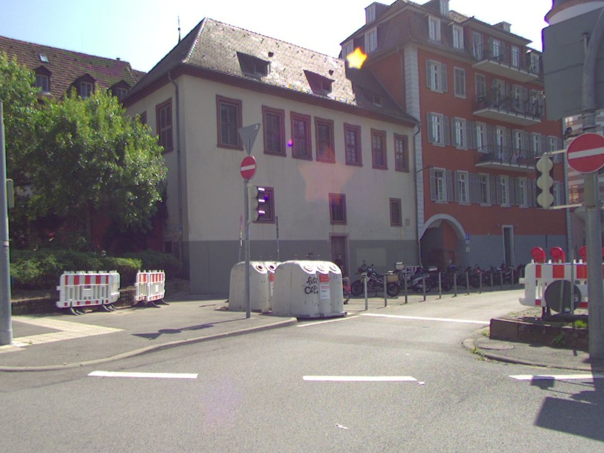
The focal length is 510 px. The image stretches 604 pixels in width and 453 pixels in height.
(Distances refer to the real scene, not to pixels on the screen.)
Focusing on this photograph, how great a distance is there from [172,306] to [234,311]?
2564 mm

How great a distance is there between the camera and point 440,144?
3646 centimetres

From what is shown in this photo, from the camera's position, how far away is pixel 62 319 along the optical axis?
36.9 feet

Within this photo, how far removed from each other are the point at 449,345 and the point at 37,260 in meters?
10.6

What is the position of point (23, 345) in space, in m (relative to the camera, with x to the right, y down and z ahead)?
(-4.64, 1.91, 7.95)

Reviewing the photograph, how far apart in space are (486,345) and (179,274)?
1542cm

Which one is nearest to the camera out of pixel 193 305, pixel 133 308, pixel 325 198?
pixel 133 308

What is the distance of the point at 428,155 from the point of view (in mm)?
35500

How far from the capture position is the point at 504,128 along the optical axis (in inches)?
1660

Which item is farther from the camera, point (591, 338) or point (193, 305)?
point (193, 305)

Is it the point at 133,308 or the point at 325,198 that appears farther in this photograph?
the point at 325,198

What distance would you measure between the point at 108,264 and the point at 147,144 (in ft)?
16.0

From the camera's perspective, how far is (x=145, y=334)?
9.31 m

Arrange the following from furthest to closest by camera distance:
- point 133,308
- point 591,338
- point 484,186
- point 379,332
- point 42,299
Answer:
point 484,186, point 133,308, point 42,299, point 379,332, point 591,338

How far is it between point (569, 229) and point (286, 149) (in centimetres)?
3168

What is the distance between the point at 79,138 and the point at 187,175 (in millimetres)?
6513

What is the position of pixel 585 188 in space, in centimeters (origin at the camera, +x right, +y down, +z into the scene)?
(2508, -319, 4966)

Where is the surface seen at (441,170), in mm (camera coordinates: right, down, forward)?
(9380, -3617, 36623)

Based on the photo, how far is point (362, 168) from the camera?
30.6 meters

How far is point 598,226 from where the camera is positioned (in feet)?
161

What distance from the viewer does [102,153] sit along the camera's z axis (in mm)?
15934

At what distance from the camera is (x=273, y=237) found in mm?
25181

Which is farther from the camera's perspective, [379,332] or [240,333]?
[379,332]
